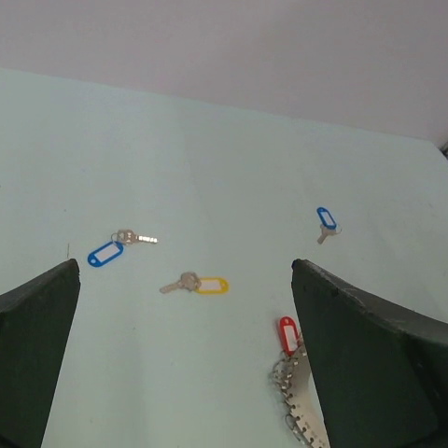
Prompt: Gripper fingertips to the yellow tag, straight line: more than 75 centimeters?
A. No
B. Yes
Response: A.

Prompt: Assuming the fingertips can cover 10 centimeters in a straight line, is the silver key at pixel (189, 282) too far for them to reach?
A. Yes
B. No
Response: A.

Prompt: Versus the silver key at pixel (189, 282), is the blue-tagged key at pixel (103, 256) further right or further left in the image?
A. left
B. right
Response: A.

